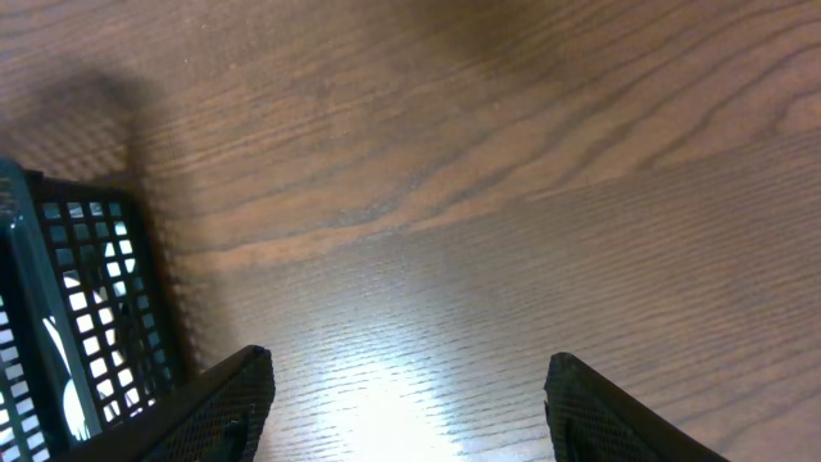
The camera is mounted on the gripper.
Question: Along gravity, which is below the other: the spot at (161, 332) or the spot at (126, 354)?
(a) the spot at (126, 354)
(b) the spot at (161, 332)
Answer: b

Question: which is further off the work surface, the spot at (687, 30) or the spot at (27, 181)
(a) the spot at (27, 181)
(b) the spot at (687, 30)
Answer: a

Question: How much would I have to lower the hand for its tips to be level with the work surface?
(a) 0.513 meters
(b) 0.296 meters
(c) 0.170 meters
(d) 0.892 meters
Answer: c

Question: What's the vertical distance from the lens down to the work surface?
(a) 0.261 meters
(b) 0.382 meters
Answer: a

